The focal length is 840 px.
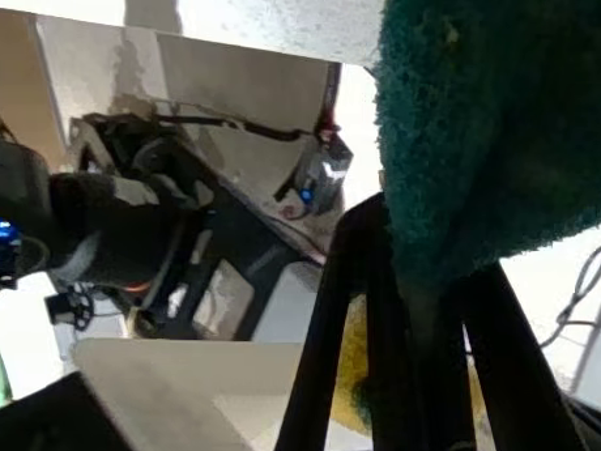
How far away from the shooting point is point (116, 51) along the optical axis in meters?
2.967

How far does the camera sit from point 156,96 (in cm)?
277.3

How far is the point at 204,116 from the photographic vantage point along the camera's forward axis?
8.259 ft

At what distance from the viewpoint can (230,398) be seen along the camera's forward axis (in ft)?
1.150

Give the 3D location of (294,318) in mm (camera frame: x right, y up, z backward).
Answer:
(-4, -66, -597)

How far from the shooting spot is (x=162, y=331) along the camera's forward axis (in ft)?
2.213

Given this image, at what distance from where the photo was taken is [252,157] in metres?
2.299

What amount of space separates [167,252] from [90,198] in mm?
75

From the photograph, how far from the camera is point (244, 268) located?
0.631m

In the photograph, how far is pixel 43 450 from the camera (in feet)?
1.010

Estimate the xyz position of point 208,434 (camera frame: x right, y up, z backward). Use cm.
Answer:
(-3.5, -8.0, -31.8)

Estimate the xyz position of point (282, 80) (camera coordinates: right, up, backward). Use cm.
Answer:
(-4.5, 37.4, -219.3)

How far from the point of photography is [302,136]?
2.131 metres
